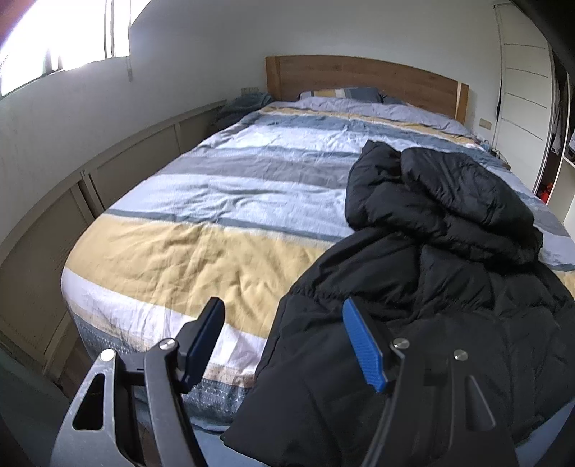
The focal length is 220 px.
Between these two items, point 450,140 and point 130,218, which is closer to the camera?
point 130,218

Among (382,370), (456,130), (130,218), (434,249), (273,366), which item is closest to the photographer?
(382,370)

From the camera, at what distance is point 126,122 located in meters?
0.843

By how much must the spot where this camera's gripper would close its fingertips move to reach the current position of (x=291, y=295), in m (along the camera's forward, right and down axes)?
(0.109, 0.007, 0.025)

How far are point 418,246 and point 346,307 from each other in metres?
0.219

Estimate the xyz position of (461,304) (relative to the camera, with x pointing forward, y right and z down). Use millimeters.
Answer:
(181, 196, 70)

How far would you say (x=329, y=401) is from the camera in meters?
0.116

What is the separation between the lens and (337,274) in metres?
0.245

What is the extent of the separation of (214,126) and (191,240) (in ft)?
5.551

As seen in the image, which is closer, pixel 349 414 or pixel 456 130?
pixel 349 414

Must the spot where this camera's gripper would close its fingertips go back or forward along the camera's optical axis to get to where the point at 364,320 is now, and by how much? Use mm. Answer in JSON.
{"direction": "back", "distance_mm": 42}

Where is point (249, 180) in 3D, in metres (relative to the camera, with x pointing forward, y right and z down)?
(0.507, -0.085, -0.145)

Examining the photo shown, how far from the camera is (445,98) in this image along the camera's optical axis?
1235 millimetres

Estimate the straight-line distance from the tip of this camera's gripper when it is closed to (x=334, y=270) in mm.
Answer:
133

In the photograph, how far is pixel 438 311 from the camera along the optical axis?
7.12 inches

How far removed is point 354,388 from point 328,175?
0.486 m

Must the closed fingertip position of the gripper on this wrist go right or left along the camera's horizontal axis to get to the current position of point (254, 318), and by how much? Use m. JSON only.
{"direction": "left", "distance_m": 0.037}

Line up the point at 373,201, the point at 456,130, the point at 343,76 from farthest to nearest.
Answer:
the point at 343,76
the point at 456,130
the point at 373,201

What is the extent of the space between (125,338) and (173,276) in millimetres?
124

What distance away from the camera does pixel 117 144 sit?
83.9cm

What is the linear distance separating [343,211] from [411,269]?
0.201 m

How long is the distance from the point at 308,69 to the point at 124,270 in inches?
76.03

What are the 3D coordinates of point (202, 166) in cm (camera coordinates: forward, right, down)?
(59.5, -24.4, -22.3)

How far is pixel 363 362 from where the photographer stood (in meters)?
0.075

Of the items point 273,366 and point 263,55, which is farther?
point 263,55

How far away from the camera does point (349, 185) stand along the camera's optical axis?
15.46 inches

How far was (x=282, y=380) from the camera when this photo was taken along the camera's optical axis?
0.138 metres
